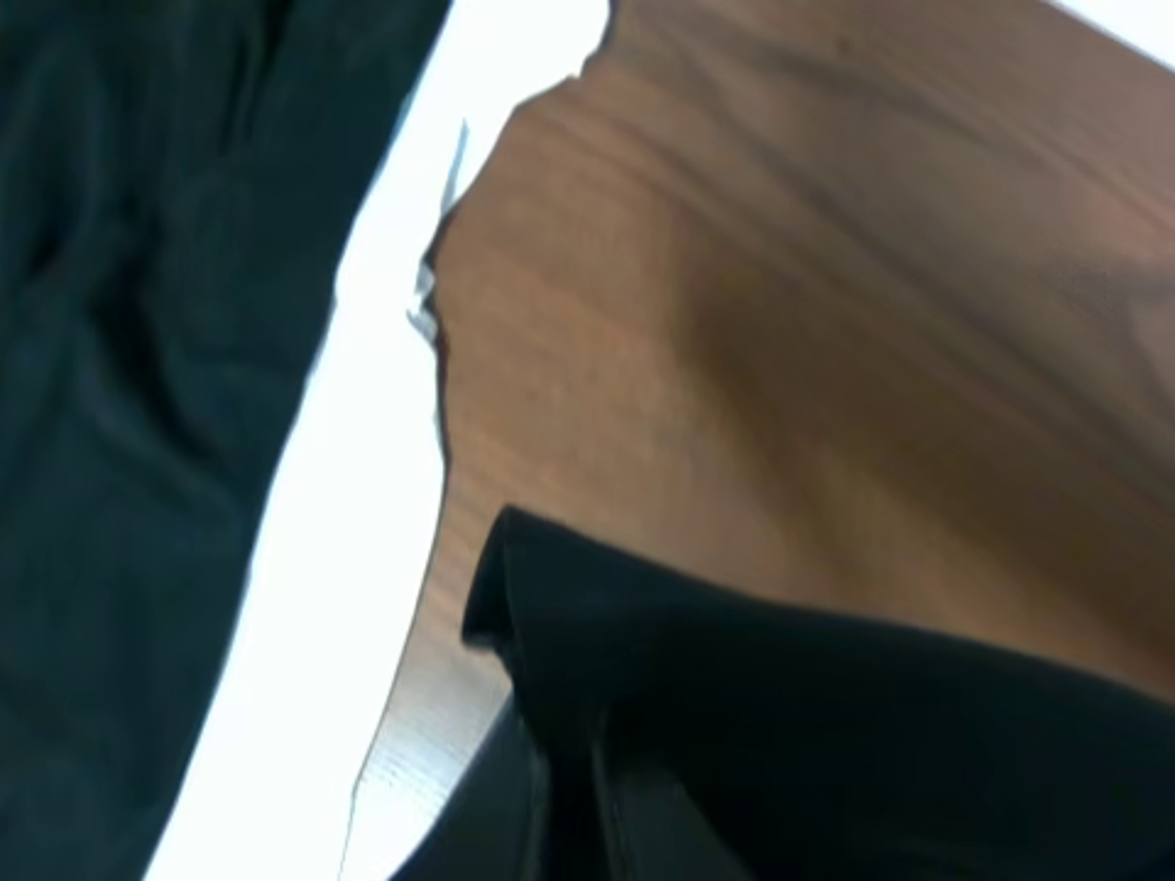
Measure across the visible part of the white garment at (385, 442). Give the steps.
Real span ~ 5.4 cm
Endpoints: (300, 415), (442, 460)
Span in pixels = sqrt((442 - 300)**2 + (460 - 415)**2) = 149 px
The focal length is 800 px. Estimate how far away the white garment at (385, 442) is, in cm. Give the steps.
Depth = focal length * real span / span in pixels = 800 * 5.4 / 149 = 29.0 cm
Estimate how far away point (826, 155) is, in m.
0.32
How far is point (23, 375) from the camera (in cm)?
27.9
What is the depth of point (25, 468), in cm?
27.8
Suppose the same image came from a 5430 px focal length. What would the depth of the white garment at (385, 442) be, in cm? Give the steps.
Depth = focal length * real span / span in pixels = 5430 * 5.4 / 149 = 196.8 cm
